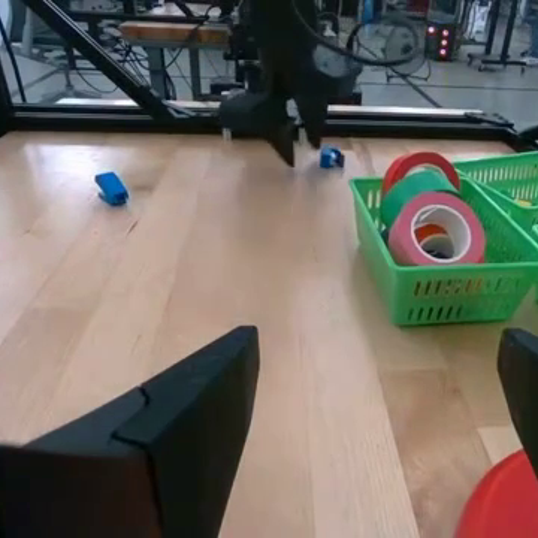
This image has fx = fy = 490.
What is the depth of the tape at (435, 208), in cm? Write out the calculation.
True size ≈ 6.4 cm
Edges: (390, 229), (483, 229)
Size in pixels = 483 − 390 = 93 px
Distance from the camera = focal length × true size / size in pixels = 490 × 6.4 / 93 = 33.7 cm
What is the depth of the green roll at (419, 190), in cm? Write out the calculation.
True size ≈ 5.6 cm
Edges: (379, 211), (445, 178)
Size in pixels = √((445 − 379)² + (211 − 178)²) = 74 px
Distance from the camera = focal length × true size / size in pixels = 490 × 5.6 / 74 = 37.1 cm
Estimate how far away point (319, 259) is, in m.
0.416
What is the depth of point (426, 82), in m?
3.601
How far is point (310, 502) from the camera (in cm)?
22.6
